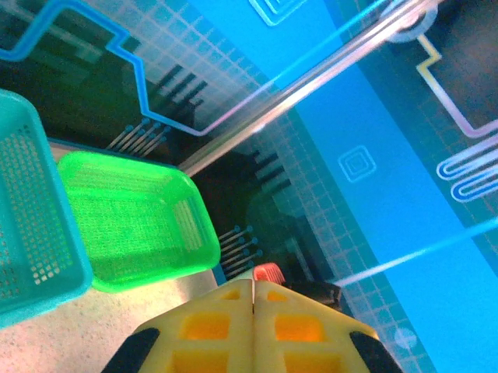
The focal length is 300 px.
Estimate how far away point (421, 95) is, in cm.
68.4
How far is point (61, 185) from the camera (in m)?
0.474
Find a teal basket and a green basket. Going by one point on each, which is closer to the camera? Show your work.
Teal basket: at (45, 270), depth ≈ 45.5 cm
Green basket: at (144, 221), depth ≈ 72.4 cm
Comparison: 45.5 < 72.4
Closer: teal basket
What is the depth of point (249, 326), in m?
0.065
